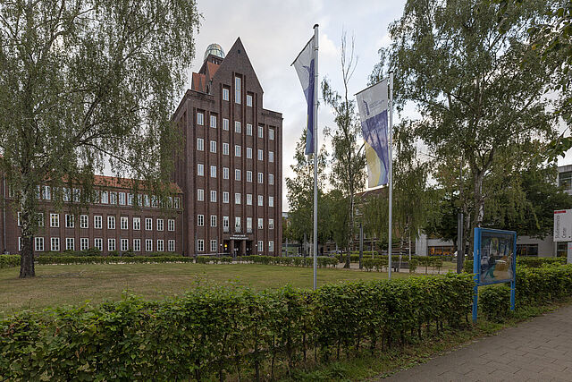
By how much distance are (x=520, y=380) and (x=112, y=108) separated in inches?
753

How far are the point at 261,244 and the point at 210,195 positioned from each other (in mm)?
12163

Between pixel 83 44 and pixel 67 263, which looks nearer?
pixel 83 44

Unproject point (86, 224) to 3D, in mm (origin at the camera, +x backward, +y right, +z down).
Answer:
(-47844, -28329, 4690)

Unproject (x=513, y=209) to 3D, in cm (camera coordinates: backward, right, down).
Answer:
(-2497, 1684, 139)

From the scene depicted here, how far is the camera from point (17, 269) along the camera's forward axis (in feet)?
85.3

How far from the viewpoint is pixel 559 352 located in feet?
20.1

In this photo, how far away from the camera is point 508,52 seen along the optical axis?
15359mm

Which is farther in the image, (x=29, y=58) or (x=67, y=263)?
(x=67, y=263)

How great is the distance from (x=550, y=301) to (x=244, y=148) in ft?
161

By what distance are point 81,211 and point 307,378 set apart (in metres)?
19.2

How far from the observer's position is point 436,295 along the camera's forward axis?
6.61 meters

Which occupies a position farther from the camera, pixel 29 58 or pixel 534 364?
pixel 29 58

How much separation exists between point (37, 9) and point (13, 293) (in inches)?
526

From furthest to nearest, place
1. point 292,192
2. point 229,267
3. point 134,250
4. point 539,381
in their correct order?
point 134,250
point 292,192
point 229,267
point 539,381

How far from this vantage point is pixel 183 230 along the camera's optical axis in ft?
174

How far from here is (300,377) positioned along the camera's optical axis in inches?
184

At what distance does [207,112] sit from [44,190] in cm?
3742

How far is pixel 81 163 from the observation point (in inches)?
717

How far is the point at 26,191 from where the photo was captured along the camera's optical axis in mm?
16547

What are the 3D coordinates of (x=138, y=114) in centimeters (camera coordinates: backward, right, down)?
(-1827, -796, -411)

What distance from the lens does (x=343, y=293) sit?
5293 mm

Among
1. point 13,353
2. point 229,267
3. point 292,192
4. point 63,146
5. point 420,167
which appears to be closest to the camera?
point 13,353
